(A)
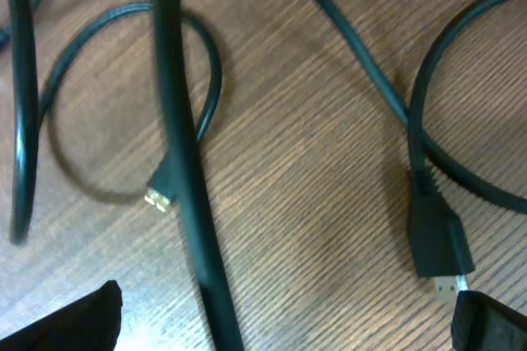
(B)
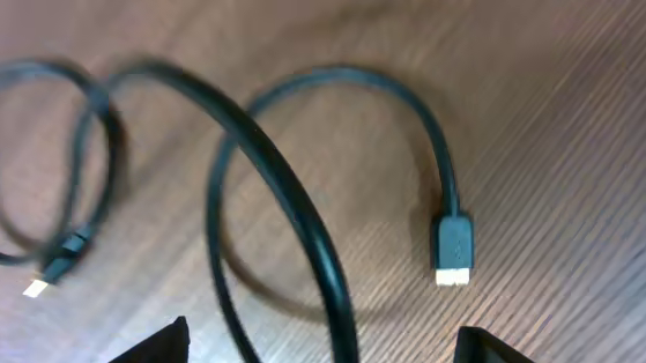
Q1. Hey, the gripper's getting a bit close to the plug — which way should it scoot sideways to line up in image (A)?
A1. right

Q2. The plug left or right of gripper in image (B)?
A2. right

